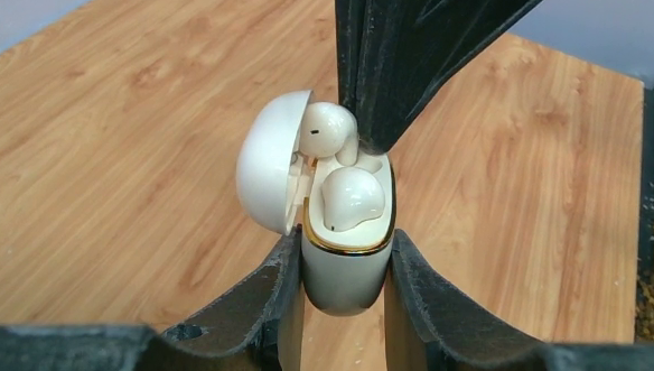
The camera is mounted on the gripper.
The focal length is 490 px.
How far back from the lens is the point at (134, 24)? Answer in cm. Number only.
60.9
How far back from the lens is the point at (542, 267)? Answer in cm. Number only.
44.5
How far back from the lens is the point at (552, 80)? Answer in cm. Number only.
63.5
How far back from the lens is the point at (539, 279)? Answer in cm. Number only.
43.5
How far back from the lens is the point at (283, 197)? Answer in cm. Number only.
10.5
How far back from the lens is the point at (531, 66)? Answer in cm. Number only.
64.9
